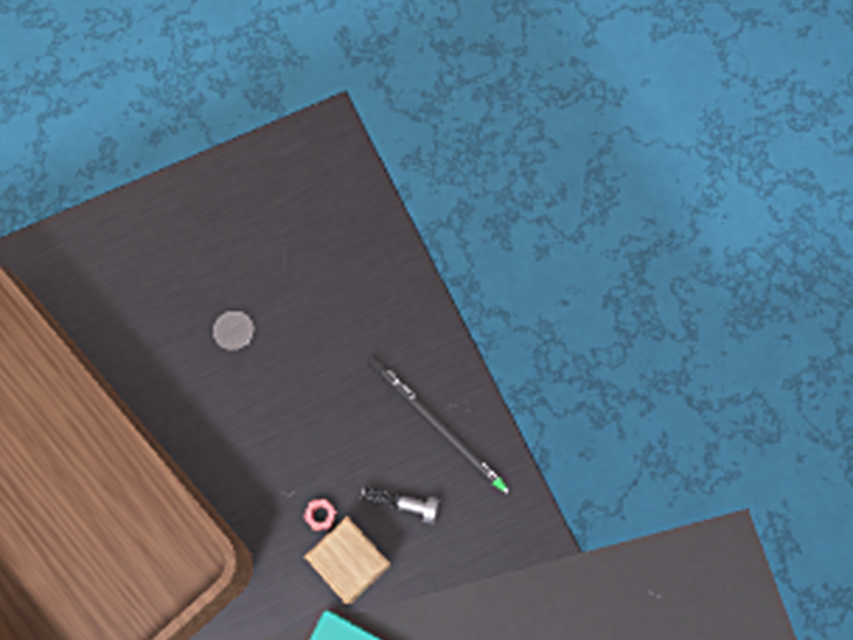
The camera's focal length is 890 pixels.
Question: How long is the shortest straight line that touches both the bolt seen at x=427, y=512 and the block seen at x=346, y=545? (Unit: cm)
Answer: 1.5 cm

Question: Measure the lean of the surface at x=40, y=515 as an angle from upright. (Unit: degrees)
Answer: 90 degrees

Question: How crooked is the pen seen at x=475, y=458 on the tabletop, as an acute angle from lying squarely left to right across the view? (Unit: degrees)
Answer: 45 degrees

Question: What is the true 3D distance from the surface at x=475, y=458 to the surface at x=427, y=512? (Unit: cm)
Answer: 4.4 cm

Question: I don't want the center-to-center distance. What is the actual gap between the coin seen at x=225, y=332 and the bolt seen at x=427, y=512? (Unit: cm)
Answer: 11.7 cm

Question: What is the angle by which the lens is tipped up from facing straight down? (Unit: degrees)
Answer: 19 degrees

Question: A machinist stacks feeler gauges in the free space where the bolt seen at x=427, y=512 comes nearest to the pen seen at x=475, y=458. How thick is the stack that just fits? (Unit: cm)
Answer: 2.9 cm

